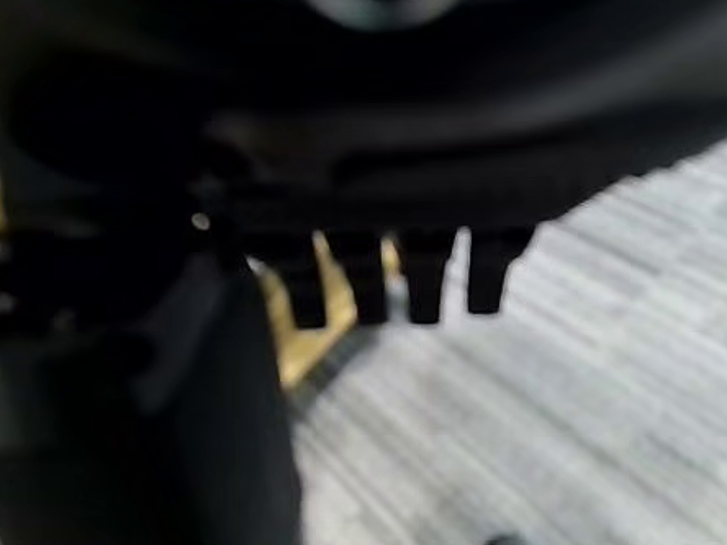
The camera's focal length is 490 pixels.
[request] Say whether the spot at [4, 256] is located less than 10 cm from the camera that shot this. (yes/no)
[reply] yes
[request] Which is at less depth: the spot at [367, 151] or the spot at [541, 409]?
[reply] the spot at [367, 151]
[request] Distance, the spot at [613, 531] to the spot at [4, 256]?
[reply] around 53.5 cm
[request] Work out how far the spot at [446, 504] is from the camera's viewpoint.
[reply] around 50.7 cm
[request] Depth check: which is nearer the camera, the spot at [270, 418] or the spot at [613, 531]?
[reply] the spot at [270, 418]
[request] What distance is there between the spot at [541, 409] and the spot at [446, 504]?
[reply] around 14.8 cm
